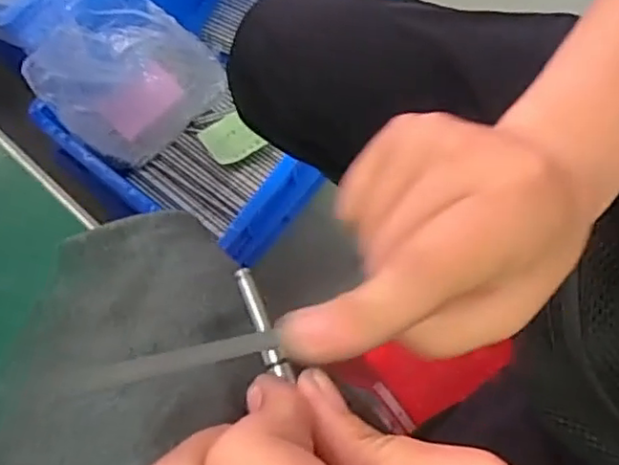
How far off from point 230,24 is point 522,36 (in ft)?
1.64

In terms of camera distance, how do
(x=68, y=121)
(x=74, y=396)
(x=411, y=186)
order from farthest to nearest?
(x=68, y=121)
(x=411, y=186)
(x=74, y=396)

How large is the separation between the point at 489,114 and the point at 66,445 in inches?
15.32

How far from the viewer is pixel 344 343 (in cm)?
16.4

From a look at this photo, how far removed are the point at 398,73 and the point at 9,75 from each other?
2.161 ft

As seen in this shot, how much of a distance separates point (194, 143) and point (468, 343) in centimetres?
65.4

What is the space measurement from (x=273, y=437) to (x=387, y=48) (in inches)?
15.48

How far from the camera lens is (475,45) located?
44.2 centimetres

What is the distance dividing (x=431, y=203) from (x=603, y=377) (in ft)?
0.50

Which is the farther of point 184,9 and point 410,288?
point 184,9

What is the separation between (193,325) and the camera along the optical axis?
0.17 meters

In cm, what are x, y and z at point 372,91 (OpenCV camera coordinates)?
(4.9, -11.0, 48.7)

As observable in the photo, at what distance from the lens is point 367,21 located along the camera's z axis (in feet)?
1.55

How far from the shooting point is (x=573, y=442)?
0.34 metres

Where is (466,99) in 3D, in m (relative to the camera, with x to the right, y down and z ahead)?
(0.118, -0.100, 0.465)

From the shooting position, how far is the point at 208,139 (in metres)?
0.80

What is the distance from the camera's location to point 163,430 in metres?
0.16

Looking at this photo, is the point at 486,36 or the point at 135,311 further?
the point at 486,36

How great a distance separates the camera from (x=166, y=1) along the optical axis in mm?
804

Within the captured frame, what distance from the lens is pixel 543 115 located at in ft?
0.77

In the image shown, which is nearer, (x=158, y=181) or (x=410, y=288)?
(x=410, y=288)

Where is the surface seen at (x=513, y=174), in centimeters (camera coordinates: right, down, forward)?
(5.6, -1.6, 17.0)

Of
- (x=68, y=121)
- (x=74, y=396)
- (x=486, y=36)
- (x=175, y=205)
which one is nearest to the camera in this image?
(x=74, y=396)
